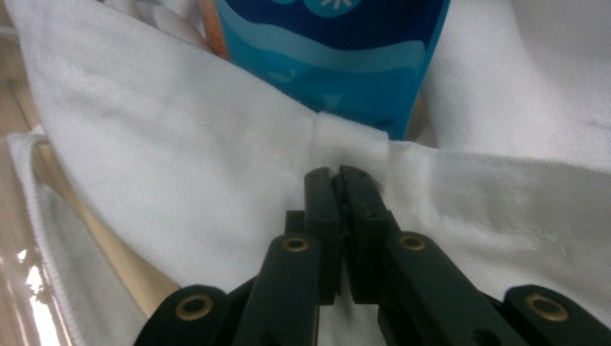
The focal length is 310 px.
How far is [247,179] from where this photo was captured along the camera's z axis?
5.56 inches

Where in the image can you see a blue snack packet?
(339,49)

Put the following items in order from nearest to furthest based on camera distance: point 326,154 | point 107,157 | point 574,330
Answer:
point 574,330 < point 326,154 < point 107,157

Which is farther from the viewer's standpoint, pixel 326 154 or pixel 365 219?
pixel 326 154

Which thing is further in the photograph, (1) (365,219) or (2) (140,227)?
(2) (140,227)

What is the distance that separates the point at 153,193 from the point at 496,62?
16.5 cm

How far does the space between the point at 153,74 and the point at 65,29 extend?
0.171ft

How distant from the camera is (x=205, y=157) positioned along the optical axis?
5.84 inches

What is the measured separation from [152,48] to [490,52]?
0.520 ft

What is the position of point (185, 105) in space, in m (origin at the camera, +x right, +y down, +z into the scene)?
(-0.059, -0.033, 0.155)

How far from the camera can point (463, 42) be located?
5.30 inches

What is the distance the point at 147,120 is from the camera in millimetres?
158

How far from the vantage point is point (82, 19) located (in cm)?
15.9

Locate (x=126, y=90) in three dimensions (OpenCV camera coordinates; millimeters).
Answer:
(-92, -43, 160)

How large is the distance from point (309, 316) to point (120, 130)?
151 millimetres

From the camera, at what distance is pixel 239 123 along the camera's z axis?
0.147 meters

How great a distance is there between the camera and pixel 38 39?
0.534ft

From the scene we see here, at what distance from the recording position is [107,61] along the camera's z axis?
0.159 metres
